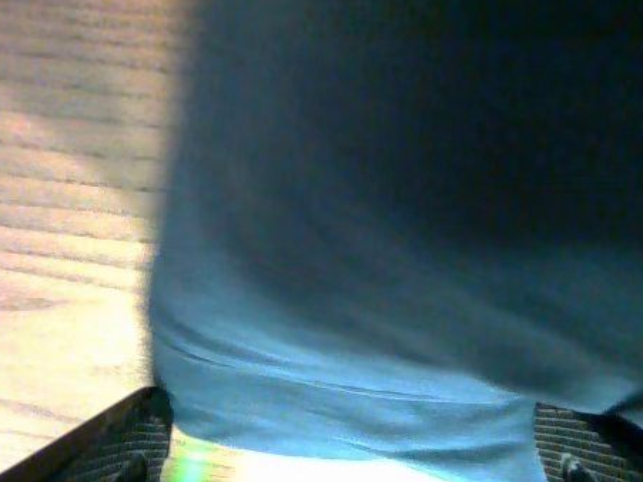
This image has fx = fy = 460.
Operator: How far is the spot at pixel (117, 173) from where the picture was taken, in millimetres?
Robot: 92 mm.
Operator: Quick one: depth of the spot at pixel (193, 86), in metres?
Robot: 0.077 m.
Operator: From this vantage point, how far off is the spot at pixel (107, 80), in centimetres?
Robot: 8.0 cm.
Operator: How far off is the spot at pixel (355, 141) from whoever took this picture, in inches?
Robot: 3.0 in.
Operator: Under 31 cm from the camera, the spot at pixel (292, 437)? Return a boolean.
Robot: True
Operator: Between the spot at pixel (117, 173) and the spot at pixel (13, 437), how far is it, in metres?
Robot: 0.145 m.
